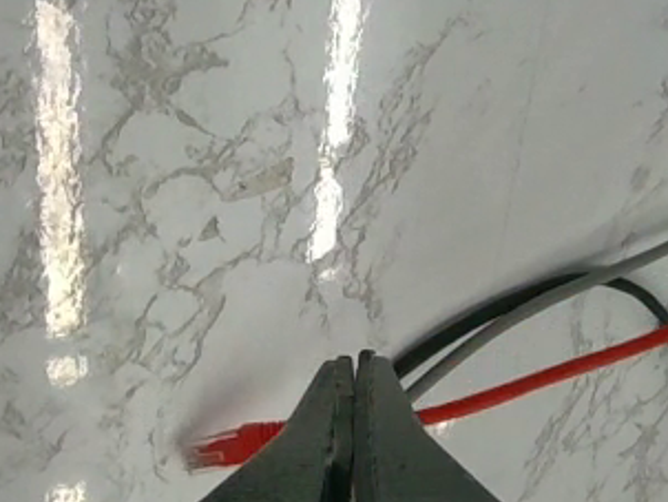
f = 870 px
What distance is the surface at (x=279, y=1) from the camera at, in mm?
253 mm
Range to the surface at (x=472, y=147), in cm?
31.9 cm
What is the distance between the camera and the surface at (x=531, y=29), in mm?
312 mm
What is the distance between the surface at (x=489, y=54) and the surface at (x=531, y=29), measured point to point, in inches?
0.8 in
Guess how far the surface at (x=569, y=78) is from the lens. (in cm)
33.3 cm
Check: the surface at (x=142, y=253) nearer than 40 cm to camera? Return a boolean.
true
